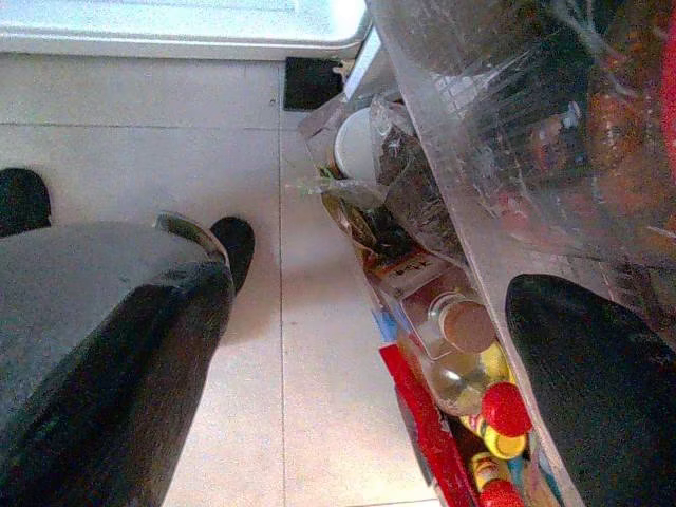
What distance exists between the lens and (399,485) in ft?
2.13

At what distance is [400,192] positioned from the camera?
0.38 metres

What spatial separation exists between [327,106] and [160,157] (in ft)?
0.82

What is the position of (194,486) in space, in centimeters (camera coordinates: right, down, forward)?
(-21.1, 34.9, 62.6)

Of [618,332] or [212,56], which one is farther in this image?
[212,56]

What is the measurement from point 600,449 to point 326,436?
0.62m

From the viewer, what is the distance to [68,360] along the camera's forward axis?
6.3 cm

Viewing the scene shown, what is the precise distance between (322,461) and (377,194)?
443 mm

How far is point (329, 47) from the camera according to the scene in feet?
1.80

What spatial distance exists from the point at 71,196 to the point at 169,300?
2.011ft

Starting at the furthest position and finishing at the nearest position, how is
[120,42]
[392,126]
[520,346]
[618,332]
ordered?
[120,42] > [392,126] > [520,346] > [618,332]

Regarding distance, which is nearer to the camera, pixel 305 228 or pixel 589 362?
pixel 589 362

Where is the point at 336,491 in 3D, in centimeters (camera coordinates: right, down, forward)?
(-0.3, 36.7, 64.3)

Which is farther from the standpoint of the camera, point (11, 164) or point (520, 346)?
point (11, 164)

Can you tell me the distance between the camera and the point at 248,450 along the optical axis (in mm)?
630

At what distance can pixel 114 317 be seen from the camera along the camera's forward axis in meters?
0.07

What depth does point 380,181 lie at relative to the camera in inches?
16.12

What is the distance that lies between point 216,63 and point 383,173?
33.0 centimetres

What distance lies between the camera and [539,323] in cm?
8.8

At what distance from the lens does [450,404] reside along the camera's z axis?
1.227 ft

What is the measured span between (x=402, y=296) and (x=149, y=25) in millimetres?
460

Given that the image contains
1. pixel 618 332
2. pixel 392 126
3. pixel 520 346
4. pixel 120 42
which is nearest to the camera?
pixel 618 332

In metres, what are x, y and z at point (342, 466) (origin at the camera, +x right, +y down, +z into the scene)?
(0.007, 0.328, 0.643)
